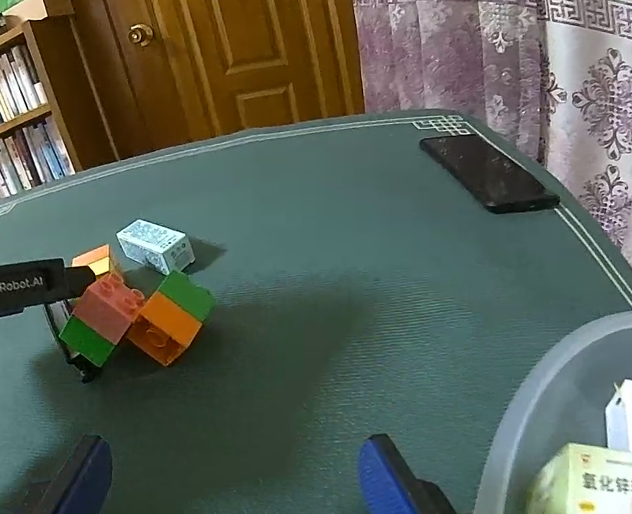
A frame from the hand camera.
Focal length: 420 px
Determine whether the point at 585,335 or the point at 547,259 is closer to the camera.
A: the point at 547,259
B: the point at 585,335
Answer: B
Please compute the straight-line distance between the point at 488,467 and the point at 371,289.
A: 148 mm
B: 288 mm
C: 560 mm
D: 76 mm
Answer: A
The point at 488,467 or the point at 325,352: which one is farther away from the camera?
A: the point at 488,467
B: the point at 325,352
Answer: B
Which of these is closer to the viewer: the point at 371,289 or the point at 196,133?
A: the point at 196,133
B: the point at 371,289
Answer: B
how far is it the point at 292,405 to the point at 325,352
A: 37 mm
B: 11 mm
C: 21 mm
D: 6 mm
Answer: A
